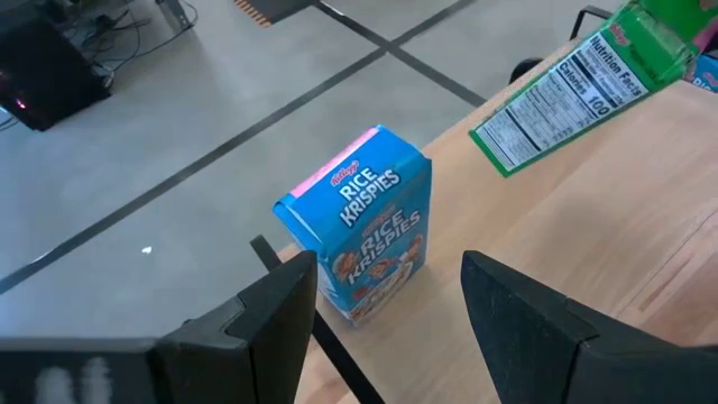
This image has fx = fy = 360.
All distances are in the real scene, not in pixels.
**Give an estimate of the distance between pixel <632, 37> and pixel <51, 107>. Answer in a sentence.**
They're about 9.1 ft apart.

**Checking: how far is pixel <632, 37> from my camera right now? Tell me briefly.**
Roughly 0.5 ft.

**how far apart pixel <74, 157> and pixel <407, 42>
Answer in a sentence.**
I'd say 6.5 ft.

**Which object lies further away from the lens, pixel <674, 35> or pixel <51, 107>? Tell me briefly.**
Farther: pixel <51, 107>

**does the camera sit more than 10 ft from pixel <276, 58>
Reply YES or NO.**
NO

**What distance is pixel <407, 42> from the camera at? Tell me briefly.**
Somewhere near 6.9 ft.

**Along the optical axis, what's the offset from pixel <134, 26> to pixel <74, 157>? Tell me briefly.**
Close to -2.3 ft.

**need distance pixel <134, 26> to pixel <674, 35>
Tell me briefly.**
Roughly 11.0 ft in a straight line.

